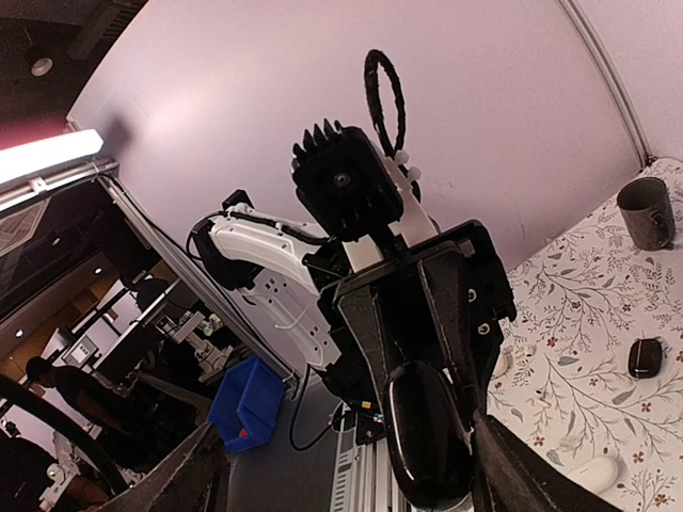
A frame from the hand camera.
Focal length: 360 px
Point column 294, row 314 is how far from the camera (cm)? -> 54.0cm
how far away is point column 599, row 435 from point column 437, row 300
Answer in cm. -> 35.4cm
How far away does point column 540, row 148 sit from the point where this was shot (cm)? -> 65.2cm
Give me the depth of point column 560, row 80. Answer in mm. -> 592mm
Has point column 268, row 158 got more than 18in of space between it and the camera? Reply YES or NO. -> YES
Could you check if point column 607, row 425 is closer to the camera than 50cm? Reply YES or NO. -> YES
